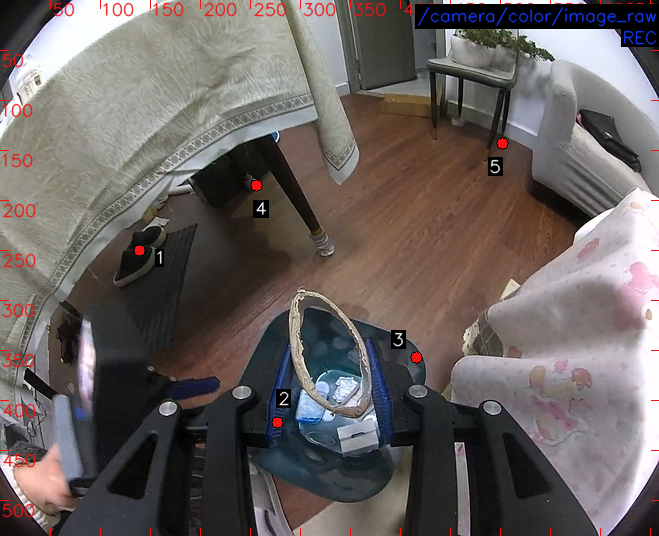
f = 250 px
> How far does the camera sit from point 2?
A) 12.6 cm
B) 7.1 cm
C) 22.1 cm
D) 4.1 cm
B)
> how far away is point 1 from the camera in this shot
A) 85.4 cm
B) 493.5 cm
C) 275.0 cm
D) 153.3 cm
A)
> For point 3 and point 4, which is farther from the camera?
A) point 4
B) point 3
A)
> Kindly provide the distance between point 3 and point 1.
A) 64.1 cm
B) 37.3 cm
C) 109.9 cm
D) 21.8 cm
C)
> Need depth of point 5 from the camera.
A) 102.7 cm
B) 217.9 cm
A)
